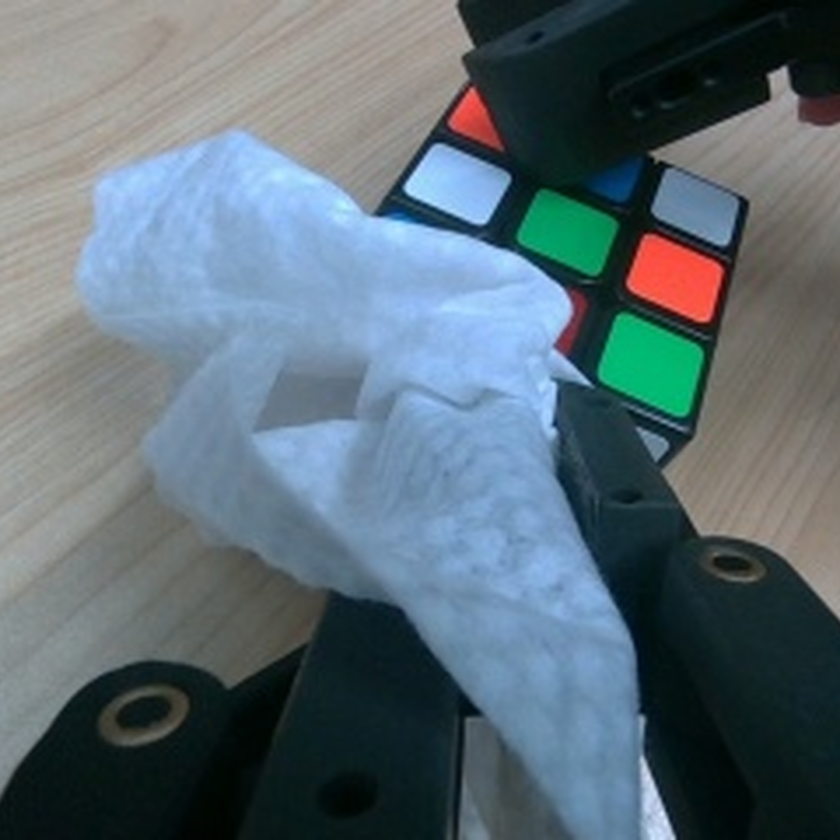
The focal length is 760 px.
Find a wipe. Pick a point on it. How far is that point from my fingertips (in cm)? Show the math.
Where the fingertips would meet: pixel (520, 464), depth ~ 11.2 cm
Wipe: pixel (351, 330), depth ~ 8.4 cm
Ahead = object depth - fingertip depth = 8.4 - 11.2 = -2.8 cm
Right of the fingertips ~ -2.1 cm
Down from the fingertips ~ -1.6 cm
Distance = sqrt(ahead**2 + right**2 + down**2) = sqrt((-2.8)**2 + (-2.1)**2 + (-1.6)**2) = 3.8 cm
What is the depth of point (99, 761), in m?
0.054
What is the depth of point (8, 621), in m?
0.127
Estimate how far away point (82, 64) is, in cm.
19.6
